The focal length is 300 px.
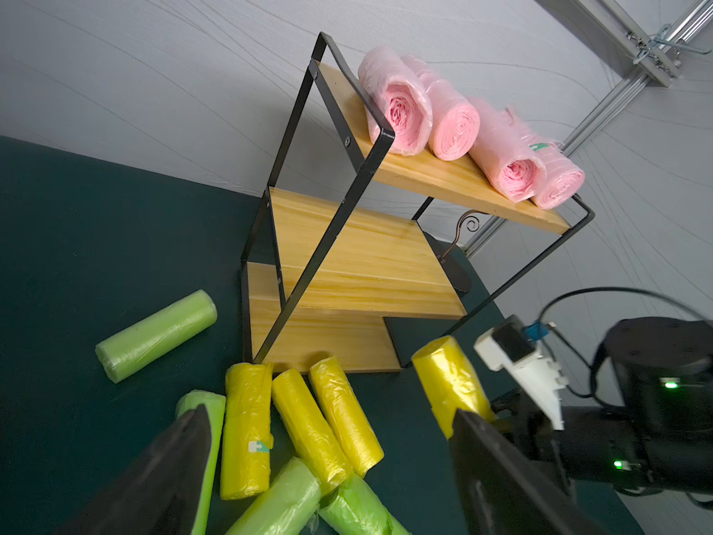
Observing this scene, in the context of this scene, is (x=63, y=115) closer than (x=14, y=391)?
No

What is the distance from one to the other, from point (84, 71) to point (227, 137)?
0.236 m

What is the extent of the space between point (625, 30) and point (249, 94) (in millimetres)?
703

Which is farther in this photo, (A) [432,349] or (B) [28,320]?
(B) [28,320]

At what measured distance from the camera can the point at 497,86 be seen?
2.162 feet

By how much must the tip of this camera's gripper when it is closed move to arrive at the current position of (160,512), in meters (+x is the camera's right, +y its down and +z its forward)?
(-0.043, 0.011, -0.022)

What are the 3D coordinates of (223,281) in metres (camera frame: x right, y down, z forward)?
(-0.229, 0.021, 0.497)

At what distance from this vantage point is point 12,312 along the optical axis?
0.327 meters

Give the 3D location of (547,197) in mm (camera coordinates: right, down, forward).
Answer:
(205, -72, 342)

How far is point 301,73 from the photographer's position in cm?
54.4

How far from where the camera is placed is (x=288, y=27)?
0.489m

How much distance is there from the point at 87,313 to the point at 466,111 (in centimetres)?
49.5

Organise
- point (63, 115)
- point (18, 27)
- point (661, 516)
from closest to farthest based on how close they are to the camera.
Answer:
point (18, 27), point (63, 115), point (661, 516)

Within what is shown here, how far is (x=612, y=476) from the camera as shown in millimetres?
257

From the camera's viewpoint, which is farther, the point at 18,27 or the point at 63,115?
the point at 63,115

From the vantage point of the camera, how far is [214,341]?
427 millimetres

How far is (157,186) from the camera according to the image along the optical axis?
1.809 feet

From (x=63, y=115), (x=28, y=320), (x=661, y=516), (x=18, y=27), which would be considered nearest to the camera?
(x=28, y=320)

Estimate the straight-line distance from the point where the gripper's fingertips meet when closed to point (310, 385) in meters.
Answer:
0.385

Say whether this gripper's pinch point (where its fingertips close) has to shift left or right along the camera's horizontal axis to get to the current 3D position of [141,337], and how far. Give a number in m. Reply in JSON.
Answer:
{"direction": "left", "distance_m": 0.253}

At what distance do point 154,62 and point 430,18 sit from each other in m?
0.484

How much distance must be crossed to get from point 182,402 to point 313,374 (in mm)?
167

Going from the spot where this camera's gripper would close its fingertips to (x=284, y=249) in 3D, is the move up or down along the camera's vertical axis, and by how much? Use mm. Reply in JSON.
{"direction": "up", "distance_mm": 68}

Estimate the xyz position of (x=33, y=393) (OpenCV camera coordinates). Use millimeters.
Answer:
(-348, 127, 297)

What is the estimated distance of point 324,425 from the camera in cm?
38.3

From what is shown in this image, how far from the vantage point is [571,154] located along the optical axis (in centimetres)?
82.1

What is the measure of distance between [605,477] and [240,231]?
0.585m
